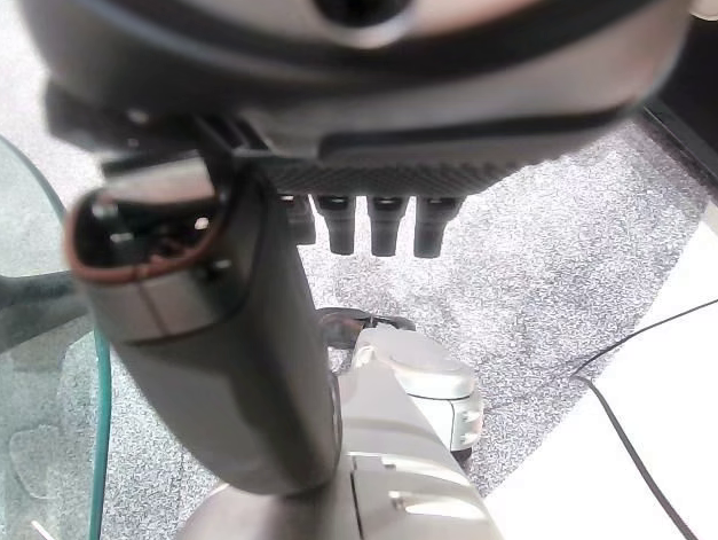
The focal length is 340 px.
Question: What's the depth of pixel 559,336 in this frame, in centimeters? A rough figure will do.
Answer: approx. 56cm

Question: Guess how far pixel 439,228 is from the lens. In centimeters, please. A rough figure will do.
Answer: approx. 18cm

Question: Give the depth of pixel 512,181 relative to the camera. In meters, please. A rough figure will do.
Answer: approx. 0.58m

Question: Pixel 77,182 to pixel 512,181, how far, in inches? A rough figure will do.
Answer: approx. 30in

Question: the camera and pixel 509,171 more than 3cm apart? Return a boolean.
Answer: true

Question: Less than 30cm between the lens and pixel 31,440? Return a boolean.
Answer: false

